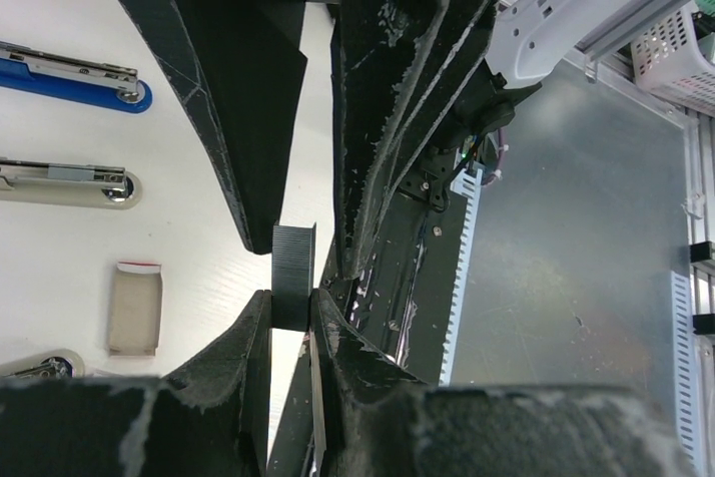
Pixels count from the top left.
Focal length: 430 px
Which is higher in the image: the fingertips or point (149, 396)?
The fingertips are higher in the image.

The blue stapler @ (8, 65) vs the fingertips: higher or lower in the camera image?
The blue stapler @ (8, 65) is higher in the camera image.

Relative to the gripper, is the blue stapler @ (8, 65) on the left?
yes

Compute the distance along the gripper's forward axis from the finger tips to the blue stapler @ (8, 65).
That'd be 285 mm.

